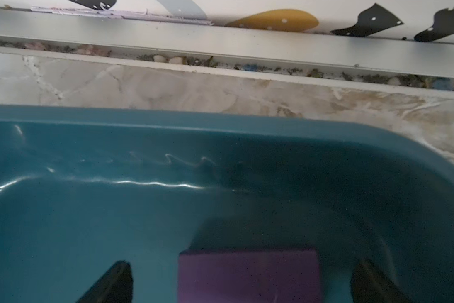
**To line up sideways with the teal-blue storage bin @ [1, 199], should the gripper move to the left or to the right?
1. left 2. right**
1.

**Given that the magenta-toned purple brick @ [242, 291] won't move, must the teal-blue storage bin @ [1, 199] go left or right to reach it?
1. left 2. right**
2.

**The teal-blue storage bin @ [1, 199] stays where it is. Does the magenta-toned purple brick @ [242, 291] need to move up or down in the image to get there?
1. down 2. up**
2.

